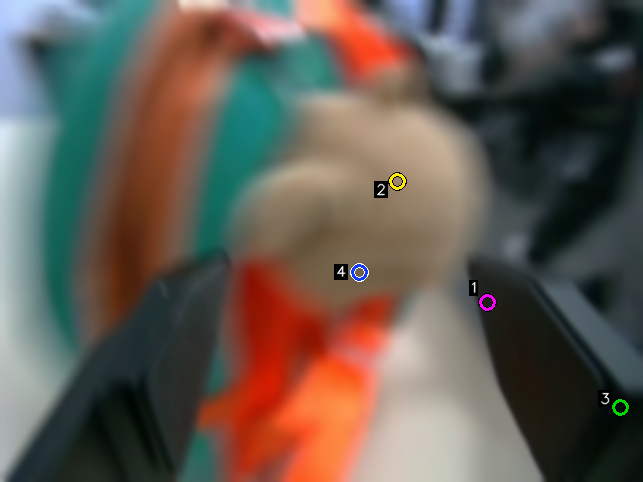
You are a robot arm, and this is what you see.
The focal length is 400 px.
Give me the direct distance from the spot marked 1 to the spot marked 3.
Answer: Approx. 40 millimetres.
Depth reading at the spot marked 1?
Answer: Approx. 95 millimetres.
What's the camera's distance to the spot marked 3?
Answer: Approx. 56 millimetres.
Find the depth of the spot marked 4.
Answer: Approx. 130 millimetres.
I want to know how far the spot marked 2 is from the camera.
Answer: Approx. 126 millimetres.
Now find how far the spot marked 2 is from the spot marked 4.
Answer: Approx. 32 millimetres.
